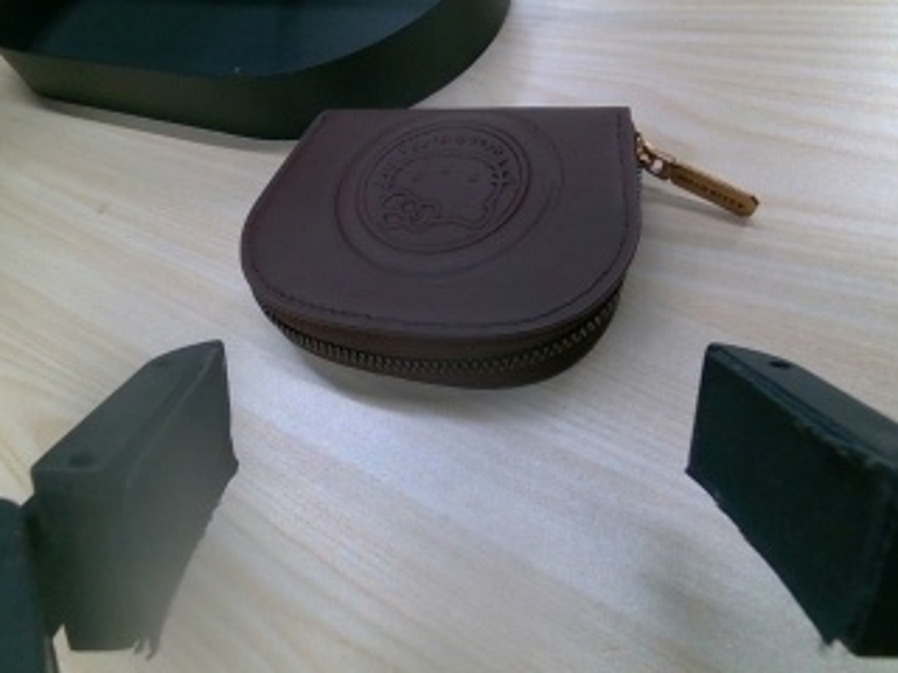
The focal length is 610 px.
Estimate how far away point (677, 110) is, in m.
0.197
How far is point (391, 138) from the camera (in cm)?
18.2
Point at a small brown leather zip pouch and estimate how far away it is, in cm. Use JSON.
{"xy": [444, 220], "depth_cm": 16.0}
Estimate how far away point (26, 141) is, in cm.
29.6
